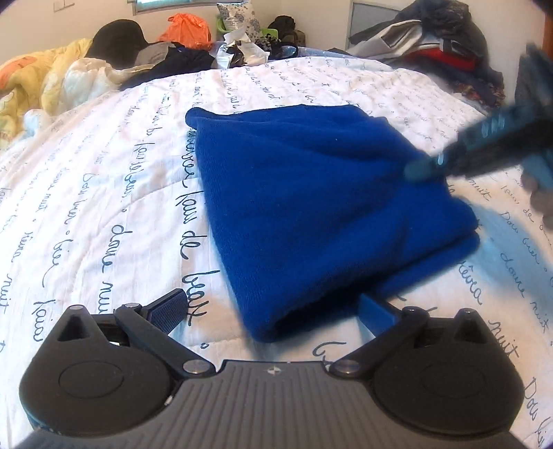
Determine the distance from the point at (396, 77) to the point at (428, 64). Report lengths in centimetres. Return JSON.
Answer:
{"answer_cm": 111.6}
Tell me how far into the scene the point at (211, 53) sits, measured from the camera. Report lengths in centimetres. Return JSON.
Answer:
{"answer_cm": 68.9}
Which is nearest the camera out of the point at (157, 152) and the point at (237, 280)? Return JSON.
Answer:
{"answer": "point at (237, 280)"}
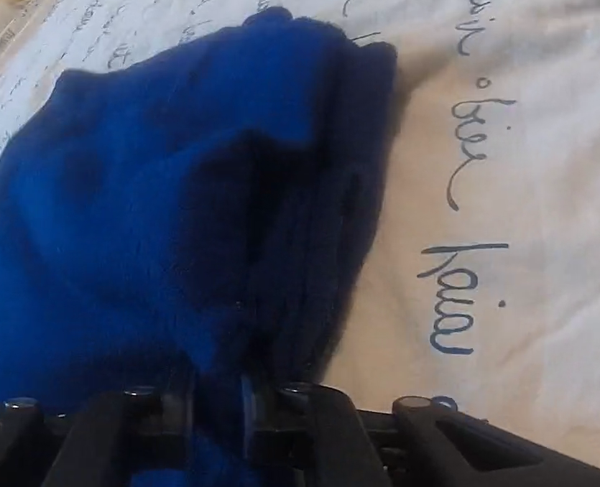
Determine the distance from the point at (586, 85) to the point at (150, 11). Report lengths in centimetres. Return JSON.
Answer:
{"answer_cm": 34.6}
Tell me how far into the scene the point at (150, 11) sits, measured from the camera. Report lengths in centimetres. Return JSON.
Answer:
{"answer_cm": 39.5}
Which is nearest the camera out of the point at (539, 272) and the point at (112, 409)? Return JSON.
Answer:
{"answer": "point at (112, 409)"}
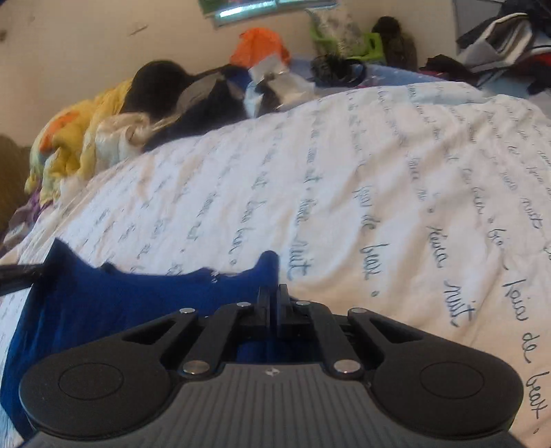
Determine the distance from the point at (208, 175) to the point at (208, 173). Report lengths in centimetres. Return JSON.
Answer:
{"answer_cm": 0.8}
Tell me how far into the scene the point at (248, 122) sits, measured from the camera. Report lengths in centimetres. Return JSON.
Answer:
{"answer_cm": 52.8}
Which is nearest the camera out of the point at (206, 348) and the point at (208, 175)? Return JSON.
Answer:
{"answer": "point at (206, 348)"}
